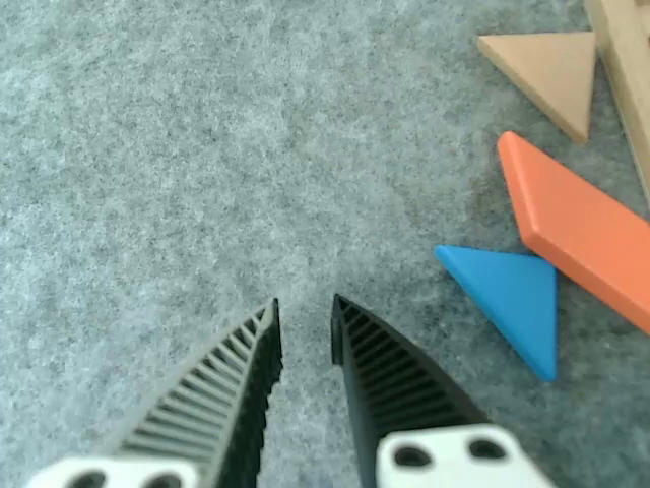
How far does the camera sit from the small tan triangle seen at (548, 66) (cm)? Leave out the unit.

13.3

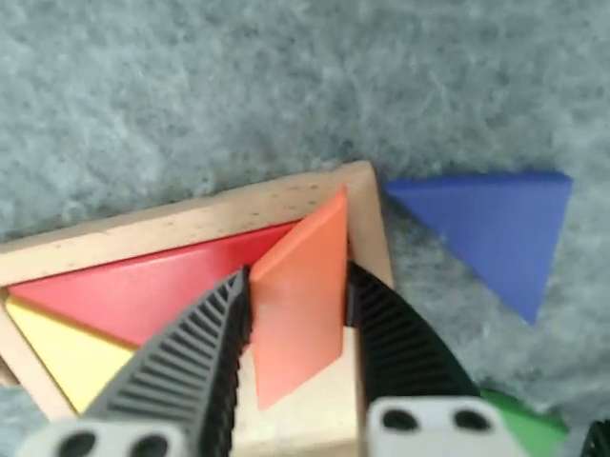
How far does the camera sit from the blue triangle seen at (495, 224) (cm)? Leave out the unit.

10.5

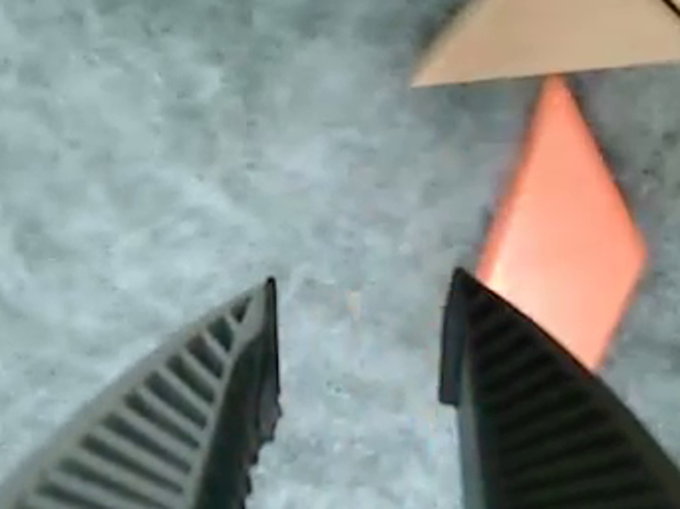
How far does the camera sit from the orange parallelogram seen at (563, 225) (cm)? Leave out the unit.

14.2

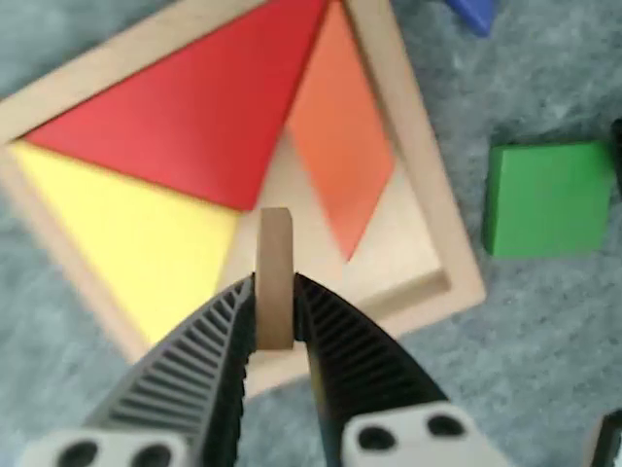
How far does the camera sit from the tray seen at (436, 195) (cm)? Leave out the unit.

11.9

